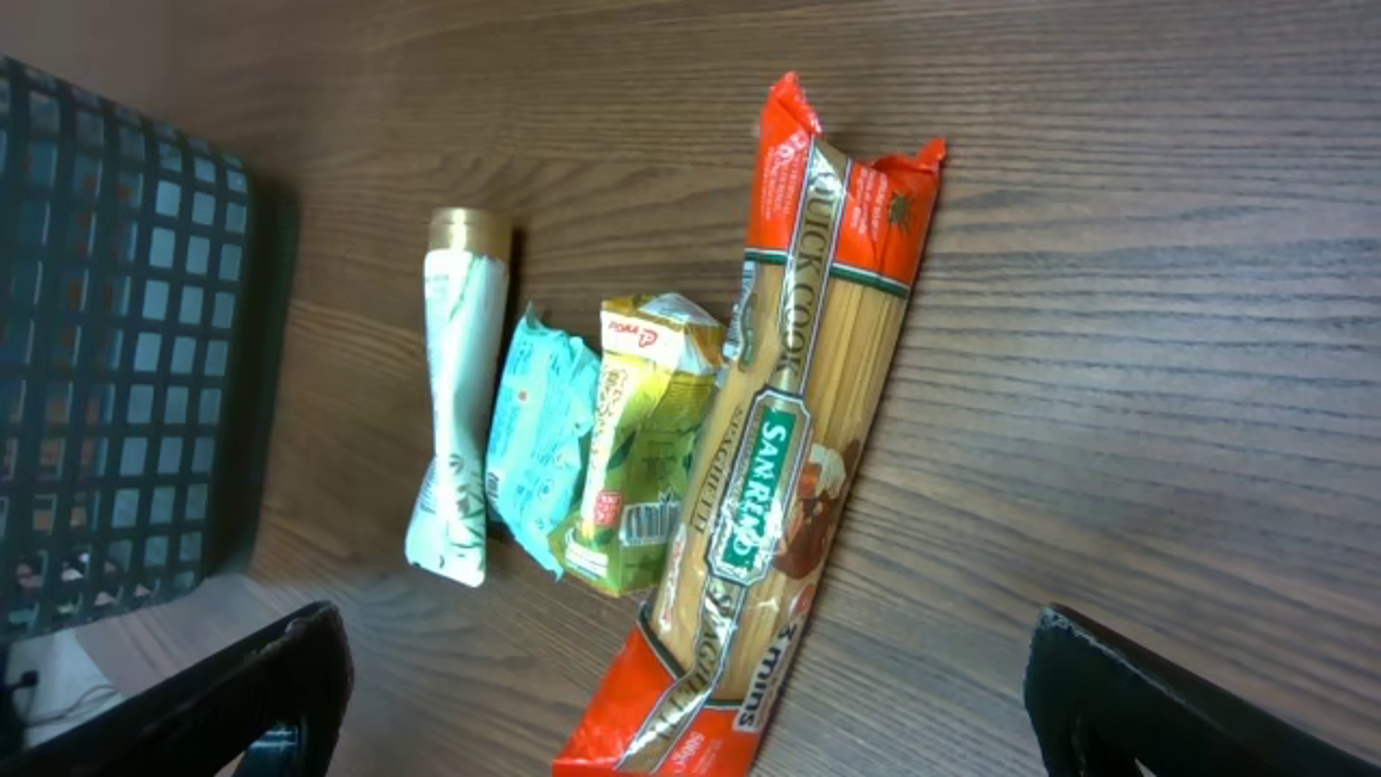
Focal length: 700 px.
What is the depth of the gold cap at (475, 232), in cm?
39.5
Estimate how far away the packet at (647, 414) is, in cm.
31.5
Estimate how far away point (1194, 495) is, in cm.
24.1
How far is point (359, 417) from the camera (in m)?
0.51
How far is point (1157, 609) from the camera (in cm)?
24.4
